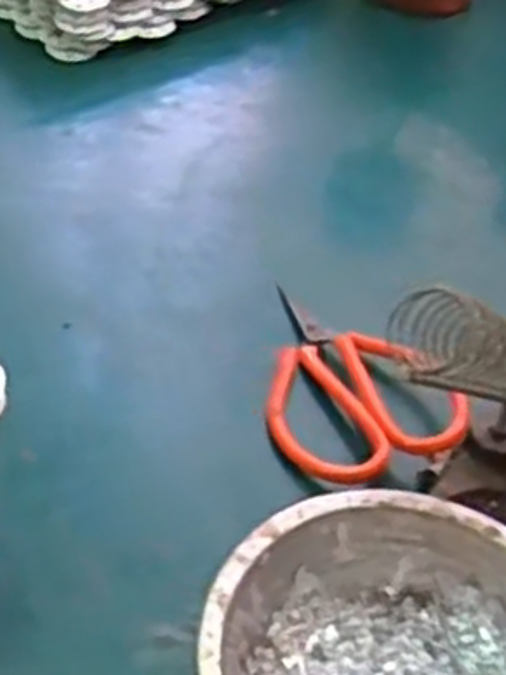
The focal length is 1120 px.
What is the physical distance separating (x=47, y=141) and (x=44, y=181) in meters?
0.03

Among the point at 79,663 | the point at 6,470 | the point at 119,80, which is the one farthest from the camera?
the point at 119,80

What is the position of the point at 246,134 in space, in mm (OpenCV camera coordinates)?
(-4, -111, 610)

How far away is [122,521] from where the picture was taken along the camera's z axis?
0.42 metres

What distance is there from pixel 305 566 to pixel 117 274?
0.18 m

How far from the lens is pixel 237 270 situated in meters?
0.53

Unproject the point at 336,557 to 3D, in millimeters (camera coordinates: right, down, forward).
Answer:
(28, 75, 390)

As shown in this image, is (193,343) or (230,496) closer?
(230,496)

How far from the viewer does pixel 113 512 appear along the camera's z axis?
1.388 feet

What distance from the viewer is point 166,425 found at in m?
0.46

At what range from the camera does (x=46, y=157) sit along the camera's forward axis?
22.16 inches

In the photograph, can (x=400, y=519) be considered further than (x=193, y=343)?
No

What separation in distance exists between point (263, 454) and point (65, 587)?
9.7 cm

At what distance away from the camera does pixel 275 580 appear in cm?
37.4

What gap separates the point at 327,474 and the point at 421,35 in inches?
15.04

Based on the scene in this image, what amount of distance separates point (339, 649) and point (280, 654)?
0.068ft

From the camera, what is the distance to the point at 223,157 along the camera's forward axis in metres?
0.59

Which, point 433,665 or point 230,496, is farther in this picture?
point 230,496

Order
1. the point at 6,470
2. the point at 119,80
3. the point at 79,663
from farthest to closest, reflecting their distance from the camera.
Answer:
the point at 119,80 > the point at 6,470 > the point at 79,663

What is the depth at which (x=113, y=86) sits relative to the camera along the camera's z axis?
616 mm

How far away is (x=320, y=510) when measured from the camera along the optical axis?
1.253 ft

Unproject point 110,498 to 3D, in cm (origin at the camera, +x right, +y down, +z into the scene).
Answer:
(-5.5, 6.1, 42.7)

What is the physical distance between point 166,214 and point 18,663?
24.7 centimetres
